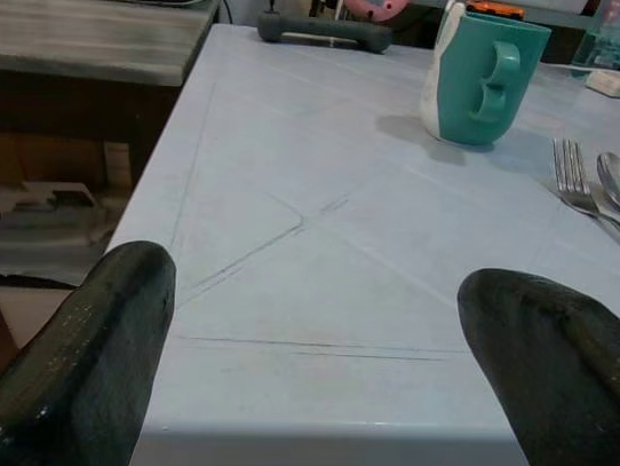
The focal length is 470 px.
1. Nearer to camera: the point at [219, 53], or the point at [141, 205]? Answer in a sentence.
The nearer to the camera, of the point at [219, 53] and the point at [141, 205], is the point at [141, 205].
2. Work out how far the point at [256, 97] is from the camera's viewpoint. Use cm. Answer in a sentence.
The z-distance from the camera to the point at [256, 97] is 44.2 centimetres.
3. Along the camera's viewing axis, how much farther is the point at [241, 109] than the point at [279, 388], in cm? Answer in a sentence.
The point at [241, 109] sits deeper in the scene than the point at [279, 388], by 24.8 centimetres.
4. Let me know the depth of the point at [177, 433]. Use cm. Tell me briefly.
The point at [177, 433] is at a depth of 14.5 centimetres.
5. Can you tell how far the point at [133, 305] is from the camera, in cm? Answer in a sentence.
The distance between the lens and the point at [133, 305] is 7.6 centimetres.
6. how far away is the point at [219, 53] from the point at [141, 205]
Use cm. Answer in a sentence.
The point at [141, 205] and the point at [219, 53] sit about 39.8 centimetres from each other.
